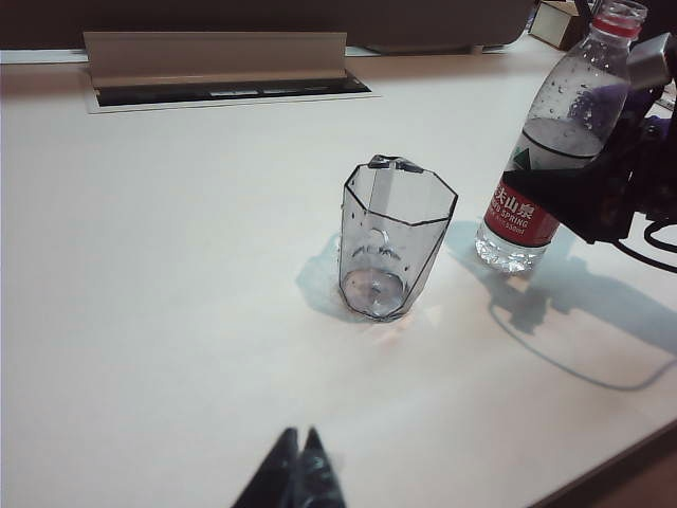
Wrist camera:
> Can you tell if the spot at 227,209 is closer to the camera than the spot at 186,42? True or false?
true
> Okay, the spot at 373,173 versus the spot at 72,56: which one's closer to the camera? Tell me briefly.
The spot at 373,173, I think.
> The spot at 509,135 is how far from the camera? Give it in centimetres. Answer in a sentence.
I'd estimate 68.6 cm.
> Need the closer of the spot at 462,366 and the spot at 67,469 to the camera. Tell me briefly.
The spot at 67,469, I think.
> Next, the distance between the spot at 227,209 and the spot at 509,135. Give it in centimetres. Answer in a sentence.
My estimate is 43.1 cm.
> The spot at 67,469 to the spot at 373,173, how far? Give it in centimetres. Answer in a sentence.
That's roughly 26.9 cm.
